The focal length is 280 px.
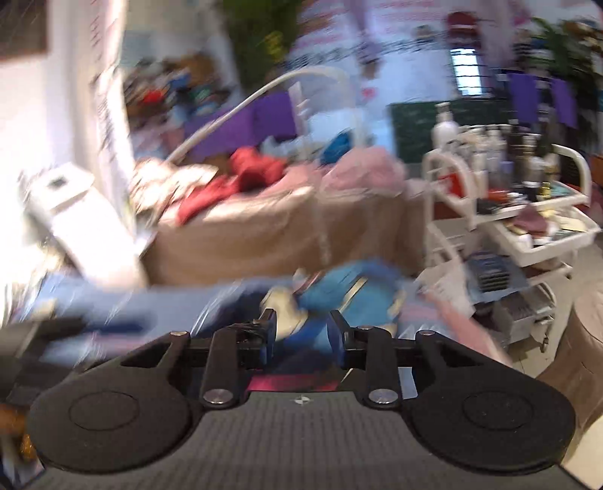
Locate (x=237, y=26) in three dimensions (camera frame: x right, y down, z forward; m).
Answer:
(-0.789, -2.676, 2.611)

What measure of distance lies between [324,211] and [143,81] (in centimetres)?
196.9

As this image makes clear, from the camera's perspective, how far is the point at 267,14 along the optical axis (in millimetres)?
2457

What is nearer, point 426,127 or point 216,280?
point 216,280

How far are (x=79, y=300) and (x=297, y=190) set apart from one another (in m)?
0.932

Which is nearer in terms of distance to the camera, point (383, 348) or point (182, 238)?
point (383, 348)

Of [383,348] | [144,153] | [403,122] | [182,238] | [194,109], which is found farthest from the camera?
[403,122]

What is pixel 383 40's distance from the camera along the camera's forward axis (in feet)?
9.038

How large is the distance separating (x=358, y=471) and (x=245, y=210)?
47.26 inches

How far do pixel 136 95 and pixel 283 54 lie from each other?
84.23 inches

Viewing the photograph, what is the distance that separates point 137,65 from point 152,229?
1590mm

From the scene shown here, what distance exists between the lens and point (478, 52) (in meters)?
2.418

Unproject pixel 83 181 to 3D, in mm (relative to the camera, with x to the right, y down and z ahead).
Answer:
(-1148, -334, 1121)

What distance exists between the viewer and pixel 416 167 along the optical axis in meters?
3.060

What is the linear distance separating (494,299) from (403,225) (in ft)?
2.041

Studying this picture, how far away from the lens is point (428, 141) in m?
2.970

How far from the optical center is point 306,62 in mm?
3148

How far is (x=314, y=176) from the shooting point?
1.285m

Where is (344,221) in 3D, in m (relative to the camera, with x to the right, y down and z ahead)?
(0.165, -0.095, 1.097)

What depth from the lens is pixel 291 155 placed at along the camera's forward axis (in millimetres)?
2113

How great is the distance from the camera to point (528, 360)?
700 millimetres

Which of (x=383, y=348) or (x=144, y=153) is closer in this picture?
(x=383, y=348)

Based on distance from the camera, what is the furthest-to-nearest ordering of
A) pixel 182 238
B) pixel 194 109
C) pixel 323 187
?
pixel 194 109
pixel 182 238
pixel 323 187
